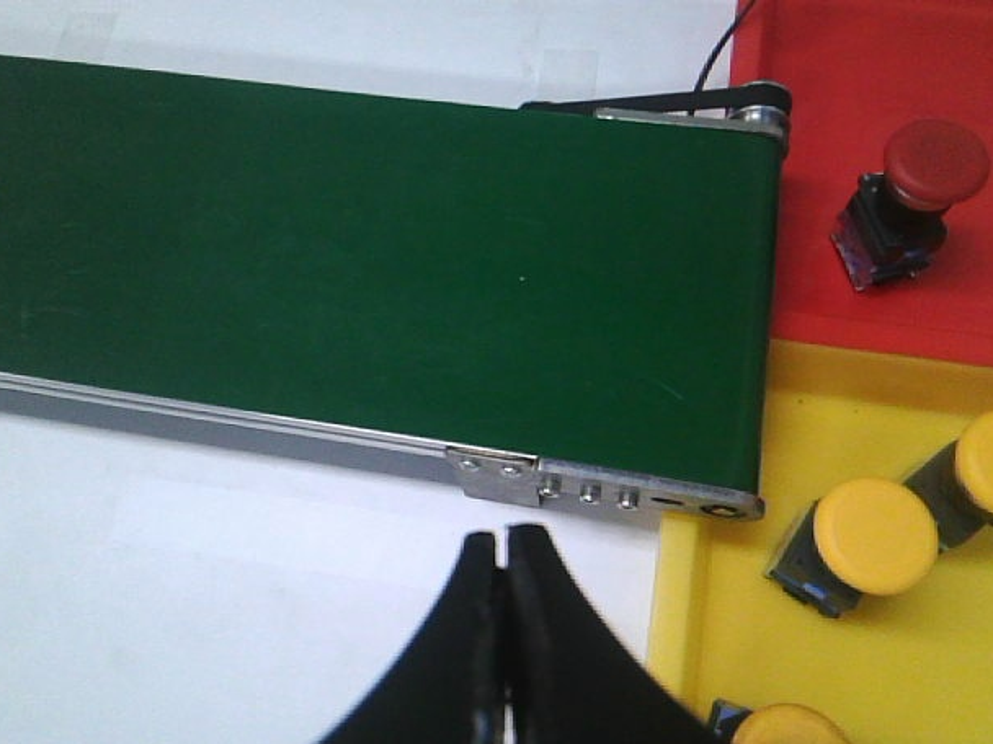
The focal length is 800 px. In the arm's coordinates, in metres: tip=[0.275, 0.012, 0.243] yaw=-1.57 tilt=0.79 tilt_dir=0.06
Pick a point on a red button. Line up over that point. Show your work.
Red button: at (938, 163)
Going straight down, the gripper lands at: (551, 692)
Gap right in the image ~ 0.156 m
Gap up in the image ~ 0.180 m
Image right, in the arm's axes = (cos(yaw), sin(yaw)) = (cos(-1.57), sin(-1.57)) = (0.001, -1.000)
Image up, in the arm's axes = (-sin(yaw), cos(yaw)) = (1.000, 0.001)
Move = gap right * image right + gap up * image up = 0.156 * (0.001, -1.000) + 0.180 * (1.000, 0.001) = (0.180, -0.156) m
Goal = tip + move = (0.275, 0.012) + (0.180, -0.156) = (0.455, -0.144) m
Distance to move = sqrt(0.180**2 + (-0.156)**2) = 0.238 m
Already lined up (within 0.02 m)? 0.238 >= 0.02, so no
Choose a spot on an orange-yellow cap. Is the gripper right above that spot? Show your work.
Orange-yellow cap: at (786, 738)
Going straight down, the gripper lands at: (551, 692)
Gap right in the image ~ 0.071 m
Gap up in the image ~ -0.018 m
Image right, in the arm's axes = (cos(yaw), sin(yaw)) = (cos(-1.57), sin(-1.57)) = (0.001, -1.000)
Image up, in the arm's axes = (-sin(yaw), cos(yaw)) = (1.000, 0.001)
Move = gap right * image right + gap up * image up = 0.071 * (0.001, -1.000) + (-0.018) * (1.000, 0.001) = (-0.018, -0.071) m
Goal = tip + move = (0.275, 0.012) + (-0.018, -0.071) = (0.257, -0.059) m
Distance to move = sqrt((-0.018)**2 + (-0.071)**2) = 0.073 m
Lined up (within 0.02 m)? 0.073 >= 0.02, so no
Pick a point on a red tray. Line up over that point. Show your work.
Red tray: at (869, 66)
Going straight down, the gripper lands at: (551, 692)
Gap right in the image ~ 0.176 m
Gap up in the image ~ 0.297 m
Image right, in the arm's axes = (cos(yaw), sin(yaw)) = (cos(-1.57), sin(-1.57)) = (0.001, -1.000)
Image up, in the arm's axes = (-sin(yaw), cos(yaw)) = (1.000, 0.001)
Move = gap right * image right + gap up * image up = 0.176 * (0.001, -1.000) + 0.297 * (1.000, 0.001) = (0.297, -0.176) m
Goal = tip + move = (0.275, 0.012) + (0.297, -0.176) = (0.572, -0.164) m
Distance to move = sqrt(0.297**2 + (-0.176)**2) = 0.345 m
Already lined up (within 0.02 m)? 0.345 >= 0.02, so no
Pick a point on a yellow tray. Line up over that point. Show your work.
Yellow tray: at (920, 673)
Going straight down, the gripper lands at: (551, 692)
Gap right in the image ~ 0.143 m
Gap up in the image ~ 0.005 m
Image right, in the arm's axes = (cos(yaw), sin(yaw)) = (cos(-1.57), sin(-1.57)) = (0.001, -1.000)
Image up, in the arm's axes = (-sin(yaw), cos(yaw)) = (1.000, 0.001)
Move = gap right * image right + gap up * image up = 0.143 * (0.001, -1.000) + 0.005 * (1.000, 0.001) = (0.005, -0.143) m
Goal = tip + move = (0.275, 0.012) + (0.005, -0.143) = (0.280, -0.131) m
Distance to move = sqrt(0.005**2 + (-0.143)**2) = 0.143 m
Already lined up (within 0.02 m)? 0.143 >= 0.02, so no
